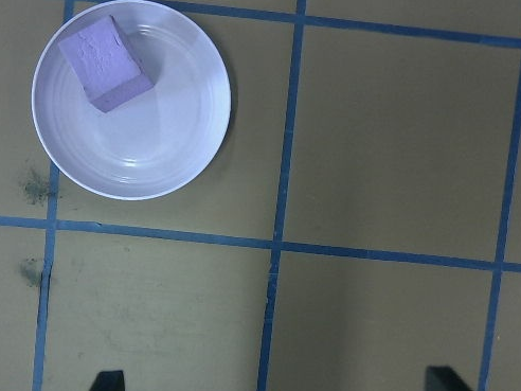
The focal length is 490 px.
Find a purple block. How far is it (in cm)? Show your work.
Location: (99, 53)
Edge pixels: (85, 28), (126, 101)
Apparent size = √((126 - 85)² + (101 - 28)²) = 84 px
Actual size ≈ 7.7 cm
Depth = focal length · actual size / apparent size = 490 · 7.7 / 84 = 44.9 cm
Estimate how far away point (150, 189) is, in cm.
50.2
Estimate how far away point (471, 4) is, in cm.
51.5
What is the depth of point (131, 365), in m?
0.528
